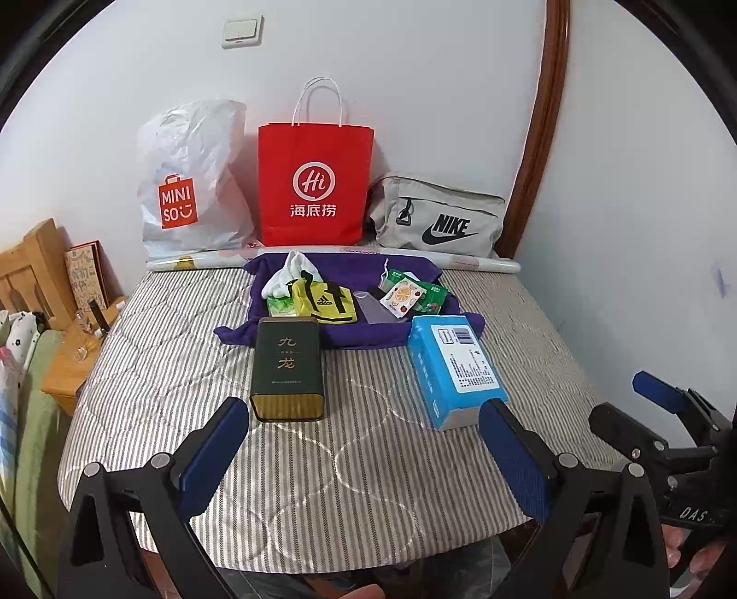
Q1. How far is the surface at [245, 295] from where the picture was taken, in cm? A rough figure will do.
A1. Looks like 48 cm.

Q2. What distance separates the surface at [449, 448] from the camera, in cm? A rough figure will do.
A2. Somewhere near 32 cm.

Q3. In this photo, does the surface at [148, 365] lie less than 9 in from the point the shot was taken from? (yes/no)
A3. No

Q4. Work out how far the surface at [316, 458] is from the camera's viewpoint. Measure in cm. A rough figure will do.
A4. It's about 29 cm away.

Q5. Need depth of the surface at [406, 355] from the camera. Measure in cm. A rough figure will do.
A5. Estimated at 42 cm.

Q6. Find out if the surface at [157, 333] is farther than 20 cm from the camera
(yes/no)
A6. Yes

